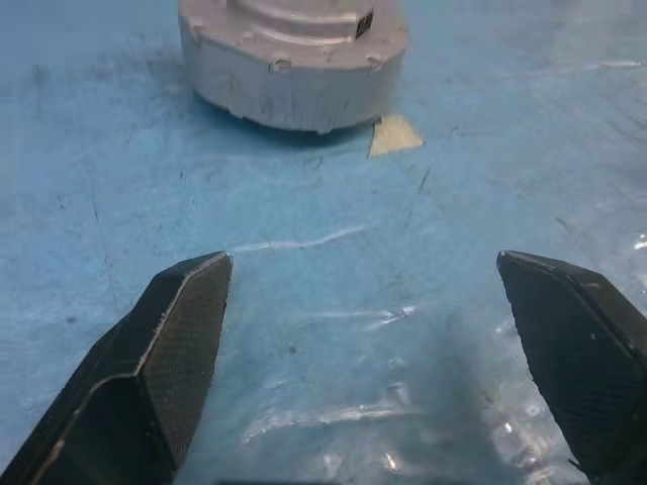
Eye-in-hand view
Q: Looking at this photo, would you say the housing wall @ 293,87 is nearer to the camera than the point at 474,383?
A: No.
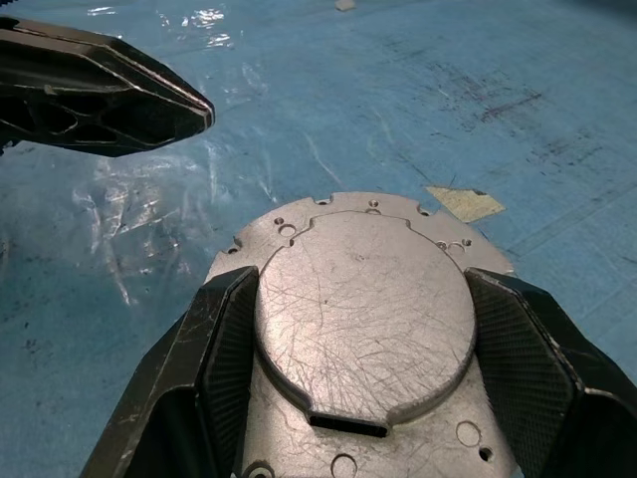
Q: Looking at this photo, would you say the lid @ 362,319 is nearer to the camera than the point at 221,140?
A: Yes.
